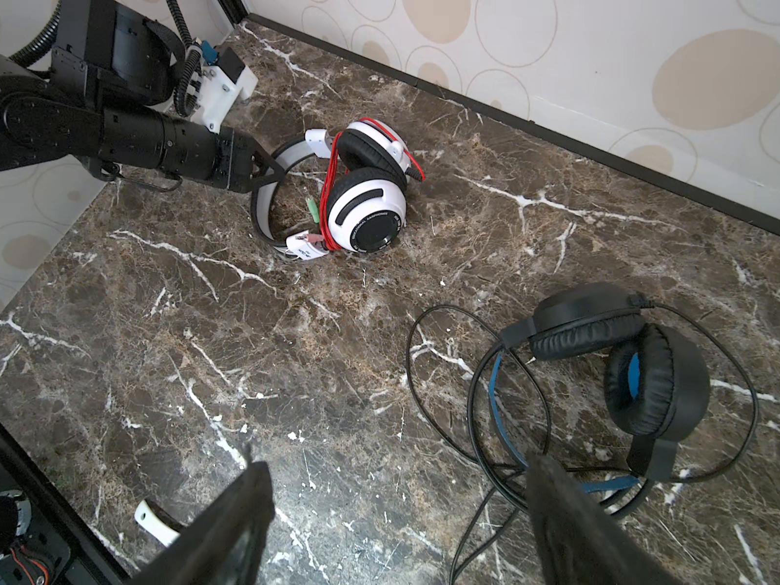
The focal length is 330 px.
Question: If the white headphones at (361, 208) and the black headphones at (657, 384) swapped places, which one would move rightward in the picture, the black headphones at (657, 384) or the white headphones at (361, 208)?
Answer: The white headphones.

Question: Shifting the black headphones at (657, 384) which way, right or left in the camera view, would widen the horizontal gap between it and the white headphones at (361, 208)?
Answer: Right.

